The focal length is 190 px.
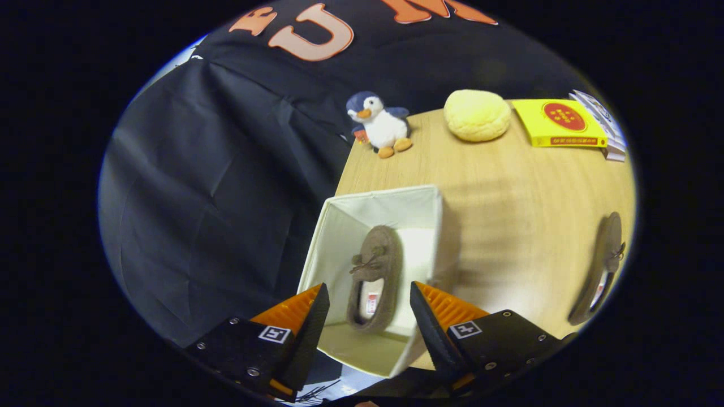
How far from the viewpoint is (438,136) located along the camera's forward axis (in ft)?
1.539

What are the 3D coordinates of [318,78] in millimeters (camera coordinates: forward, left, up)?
(597, 216, 675)

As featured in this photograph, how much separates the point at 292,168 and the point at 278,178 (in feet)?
0.338

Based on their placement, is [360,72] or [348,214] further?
[360,72]

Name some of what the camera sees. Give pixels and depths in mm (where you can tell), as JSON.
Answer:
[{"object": "plush penguin", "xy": [380, 124], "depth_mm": 472}, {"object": "storage box", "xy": [350, 226], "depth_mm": 343}, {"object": "yellow flat box", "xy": [560, 124]}, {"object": "bench", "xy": [509, 186], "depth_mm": 300}, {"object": "pale printed packet", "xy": [608, 127]}]

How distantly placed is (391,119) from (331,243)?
1.354ft

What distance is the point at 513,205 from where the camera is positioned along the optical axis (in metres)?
0.284

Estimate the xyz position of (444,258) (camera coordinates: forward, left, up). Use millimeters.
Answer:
(208, -95, -67)

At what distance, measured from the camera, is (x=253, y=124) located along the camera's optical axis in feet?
2.364

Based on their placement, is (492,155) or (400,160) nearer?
(492,155)

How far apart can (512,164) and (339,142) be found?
85.6 centimetres

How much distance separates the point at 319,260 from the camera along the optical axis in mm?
277

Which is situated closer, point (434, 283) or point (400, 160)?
point (434, 283)

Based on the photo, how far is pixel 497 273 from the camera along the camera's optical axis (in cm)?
25.6

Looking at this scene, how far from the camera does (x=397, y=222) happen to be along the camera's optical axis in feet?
1.139

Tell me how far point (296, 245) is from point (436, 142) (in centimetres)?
79.6

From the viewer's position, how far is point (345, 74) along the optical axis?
1.799 feet

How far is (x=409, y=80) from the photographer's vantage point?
1.631ft
